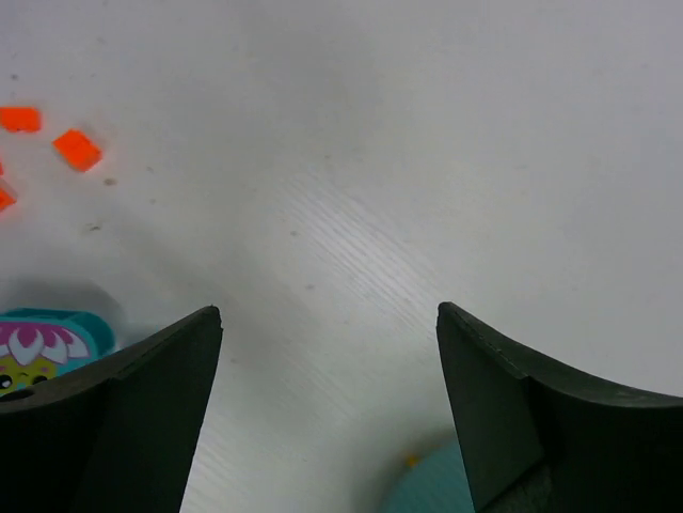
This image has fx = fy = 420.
[request] what is distance of the point at [216, 50] to the camera
Give it in cm. Number only.
[reply] 24.8
[request] Looking at this photo, what's the depth of the point at [197, 305], in cm? Number only.
[reply] 24.8
[request] How far into the scene is the point at [322, 324], counting from the camera, in cm? Number only.
[reply] 26.9
[request] How far does the camera sit from the point at [305, 112], in cm? Number only.
[reply] 26.3
[request] Depth of the point at [504, 134] from the viewer, in cm? Number only.
[reply] 30.1
